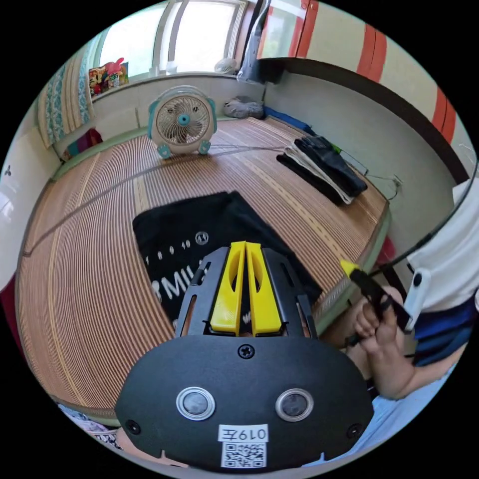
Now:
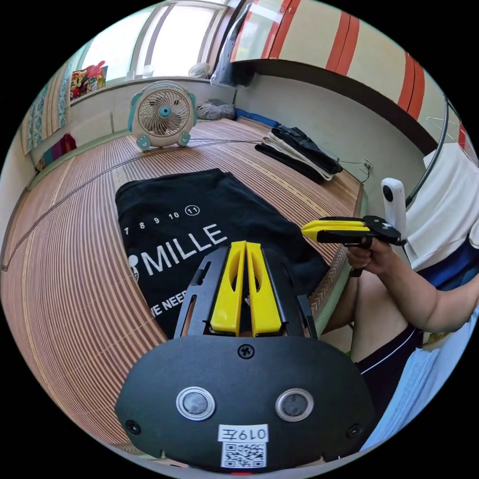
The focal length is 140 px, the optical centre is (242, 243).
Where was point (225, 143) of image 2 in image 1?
[246, 152]
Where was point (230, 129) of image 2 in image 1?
[256, 132]
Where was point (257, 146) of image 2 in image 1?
[278, 157]
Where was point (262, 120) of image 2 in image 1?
[292, 122]
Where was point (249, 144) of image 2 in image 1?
[272, 152]
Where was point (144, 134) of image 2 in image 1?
[163, 142]
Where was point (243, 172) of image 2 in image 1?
[256, 191]
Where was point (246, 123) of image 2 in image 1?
[274, 125]
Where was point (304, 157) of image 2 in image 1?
[325, 175]
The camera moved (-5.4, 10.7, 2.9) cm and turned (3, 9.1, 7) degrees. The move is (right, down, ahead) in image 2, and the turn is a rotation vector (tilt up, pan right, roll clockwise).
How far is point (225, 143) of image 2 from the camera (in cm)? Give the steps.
In image 1: (246, 152)
Lens distortion: too large to triangulate
Estimated depth ~ 72.9 cm
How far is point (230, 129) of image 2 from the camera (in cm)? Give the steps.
In image 1: (256, 132)
Lens distortion: too large to triangulate
Estimated depth ~ 104.1 cm
